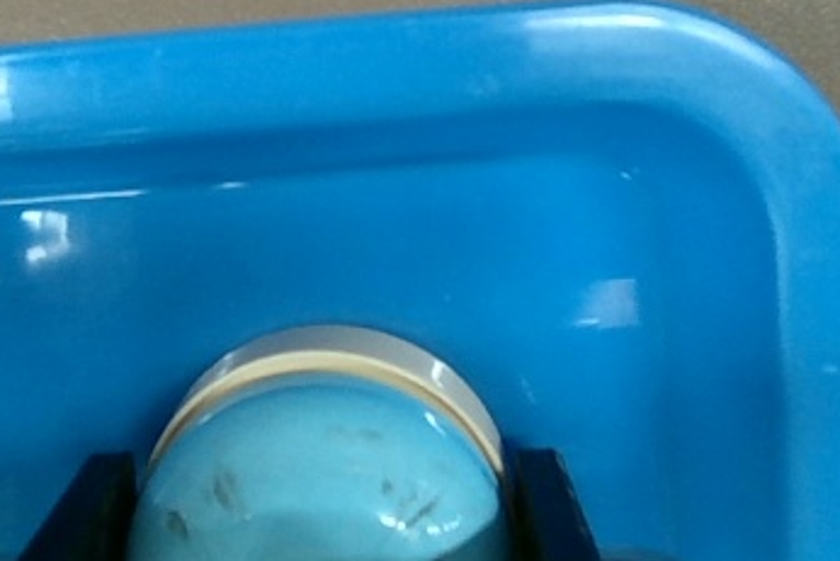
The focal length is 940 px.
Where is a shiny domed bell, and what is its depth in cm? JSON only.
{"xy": [321, 494], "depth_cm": 12.6}
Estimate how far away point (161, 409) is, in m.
0.16
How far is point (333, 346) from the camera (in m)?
0.15
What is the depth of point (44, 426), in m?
0.16
